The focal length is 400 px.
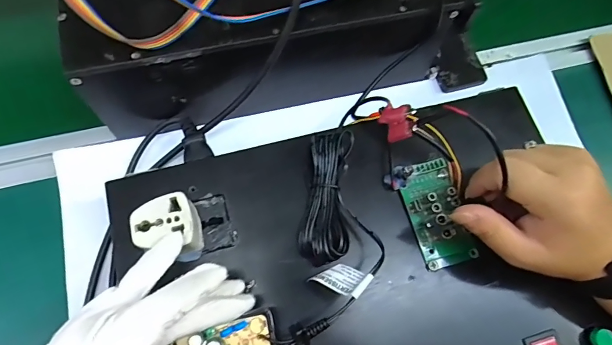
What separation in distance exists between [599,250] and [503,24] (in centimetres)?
118.2

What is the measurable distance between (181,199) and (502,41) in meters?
1.316

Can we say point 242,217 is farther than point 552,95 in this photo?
No

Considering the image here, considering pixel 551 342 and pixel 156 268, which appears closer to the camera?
pixel 156 268

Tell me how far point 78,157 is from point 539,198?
1.187 ft

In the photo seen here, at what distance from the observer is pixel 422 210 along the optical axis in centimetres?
30.5

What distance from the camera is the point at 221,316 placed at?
0.712ft

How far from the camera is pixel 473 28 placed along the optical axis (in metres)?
1.366

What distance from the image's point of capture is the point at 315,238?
0.277m

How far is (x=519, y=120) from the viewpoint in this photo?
13.51 inches

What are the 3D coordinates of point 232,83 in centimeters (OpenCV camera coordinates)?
(-6.3, -7.6, 34.9)

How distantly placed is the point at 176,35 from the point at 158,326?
0.635 ft

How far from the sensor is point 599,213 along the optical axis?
24.3 centimetres

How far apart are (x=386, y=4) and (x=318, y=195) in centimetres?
16.2

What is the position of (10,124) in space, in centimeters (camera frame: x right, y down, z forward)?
(-36.8, -6.0, 50.9)

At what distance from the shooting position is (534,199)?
23.4 cm

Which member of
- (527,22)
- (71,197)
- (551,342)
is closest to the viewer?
(551,342)

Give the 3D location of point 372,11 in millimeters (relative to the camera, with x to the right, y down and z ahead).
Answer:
(52, -125, 315)

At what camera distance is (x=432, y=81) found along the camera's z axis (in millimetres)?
419

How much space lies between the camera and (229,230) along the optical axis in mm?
293

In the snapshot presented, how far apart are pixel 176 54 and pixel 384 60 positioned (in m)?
0.191

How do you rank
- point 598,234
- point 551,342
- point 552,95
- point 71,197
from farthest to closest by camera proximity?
point 552,95 → point 71,197 → point 551,342 → point 598,234

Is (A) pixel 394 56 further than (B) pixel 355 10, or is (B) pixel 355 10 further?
(A) pixel 394 56
